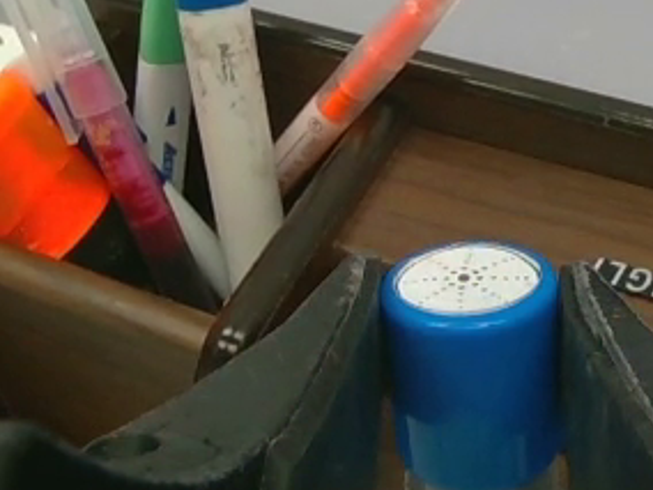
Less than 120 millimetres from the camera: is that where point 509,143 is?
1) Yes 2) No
2) No

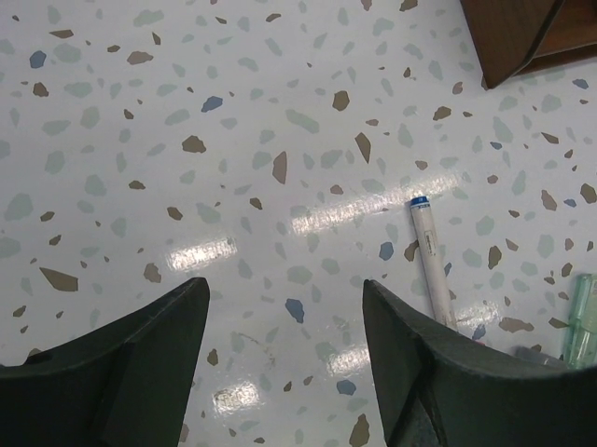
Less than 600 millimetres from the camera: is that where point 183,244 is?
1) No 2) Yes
2) Yes

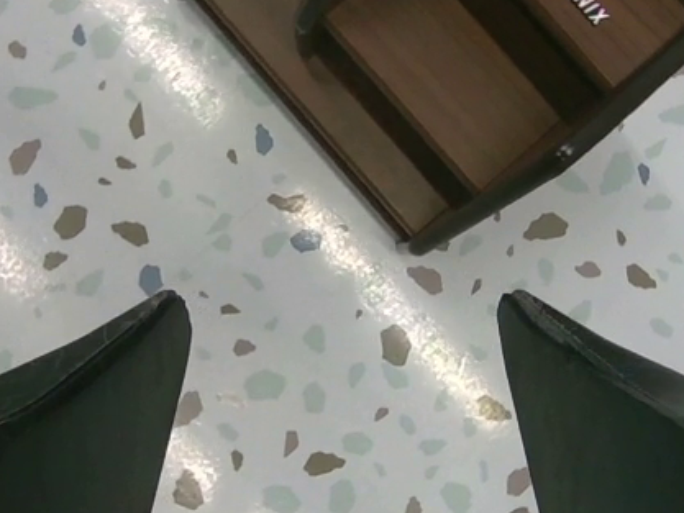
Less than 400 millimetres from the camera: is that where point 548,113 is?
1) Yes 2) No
1) Yes

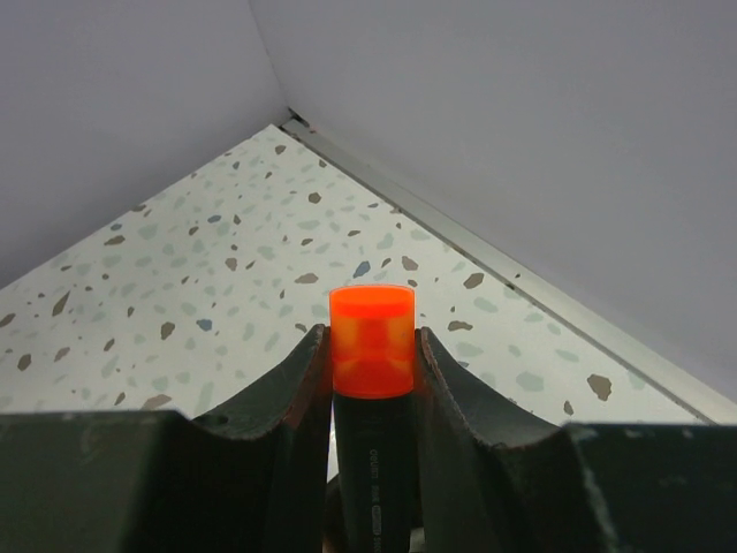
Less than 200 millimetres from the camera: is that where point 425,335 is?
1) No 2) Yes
2) Yes

